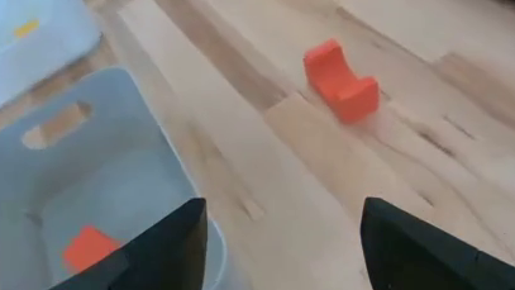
The side-to-side move that centers the gripper on the orange block at <349, 93> is 63mm to the right.
In the gripper's forward direction, the gap from the tips to the orange block at <349, 93> measures 193mm.
